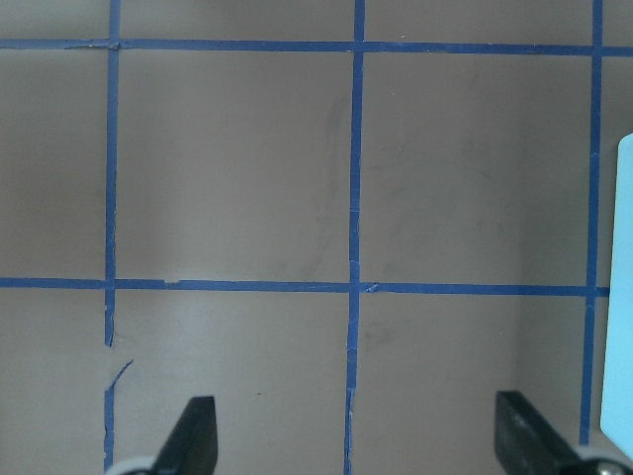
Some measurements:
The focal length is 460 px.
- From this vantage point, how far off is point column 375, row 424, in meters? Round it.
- 0.47 meters
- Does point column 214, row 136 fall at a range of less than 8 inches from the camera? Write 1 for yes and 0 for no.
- 0
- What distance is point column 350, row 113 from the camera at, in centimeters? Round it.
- 46 centimeters
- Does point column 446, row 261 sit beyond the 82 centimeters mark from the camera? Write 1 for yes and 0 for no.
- 0
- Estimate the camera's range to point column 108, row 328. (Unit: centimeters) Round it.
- 47 centimeters
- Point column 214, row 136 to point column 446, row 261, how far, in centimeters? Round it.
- 26 centimeters
